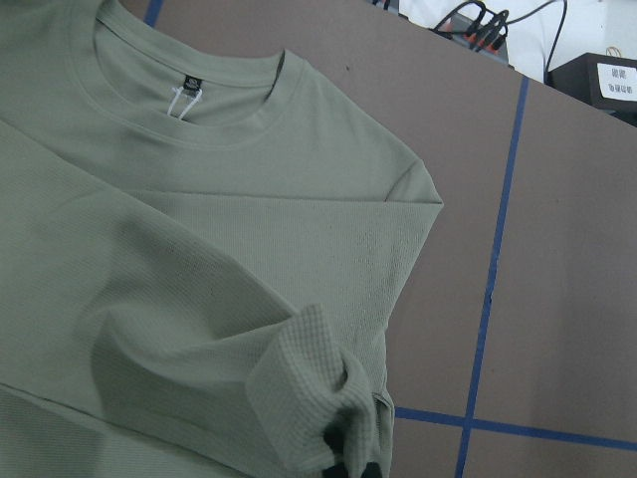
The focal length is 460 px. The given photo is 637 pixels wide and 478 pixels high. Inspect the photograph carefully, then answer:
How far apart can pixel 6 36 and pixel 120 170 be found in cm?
13.1

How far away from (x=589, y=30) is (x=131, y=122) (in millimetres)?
716

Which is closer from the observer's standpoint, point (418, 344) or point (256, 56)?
point (256, 56)

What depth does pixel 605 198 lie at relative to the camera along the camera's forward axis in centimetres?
57.4

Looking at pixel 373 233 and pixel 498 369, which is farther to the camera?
pixel 498 369

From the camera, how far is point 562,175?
55.1 centimetres

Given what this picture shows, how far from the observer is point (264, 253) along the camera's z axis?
16.28 inches

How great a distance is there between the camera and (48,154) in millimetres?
353

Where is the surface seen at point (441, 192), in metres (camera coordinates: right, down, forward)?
(0.129, -0.052, 0.489)

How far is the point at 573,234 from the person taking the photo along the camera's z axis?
0.550 m

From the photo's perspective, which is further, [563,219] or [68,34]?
[563,219]

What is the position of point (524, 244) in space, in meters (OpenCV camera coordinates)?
(0.231, 0.003, 0.523)

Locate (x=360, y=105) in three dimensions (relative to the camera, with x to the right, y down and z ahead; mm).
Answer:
(42, -136, 462)

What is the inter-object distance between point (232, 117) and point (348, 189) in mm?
128

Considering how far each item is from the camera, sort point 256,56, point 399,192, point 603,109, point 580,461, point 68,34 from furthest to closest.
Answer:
point 603,109 > point 580,461 > point 399,192 > point 256,56 > point 68,34

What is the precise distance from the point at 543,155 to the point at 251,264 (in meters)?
0.371

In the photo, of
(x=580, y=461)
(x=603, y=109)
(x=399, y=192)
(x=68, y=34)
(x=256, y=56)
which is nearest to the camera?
(x=68, y=34)

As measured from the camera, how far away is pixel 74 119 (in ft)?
1.207

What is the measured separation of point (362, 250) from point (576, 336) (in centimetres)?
29.3

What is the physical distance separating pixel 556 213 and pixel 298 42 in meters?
0.353

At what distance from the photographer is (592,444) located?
1.762 feet

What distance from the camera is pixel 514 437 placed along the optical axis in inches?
19.63

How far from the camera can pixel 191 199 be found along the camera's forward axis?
394mm
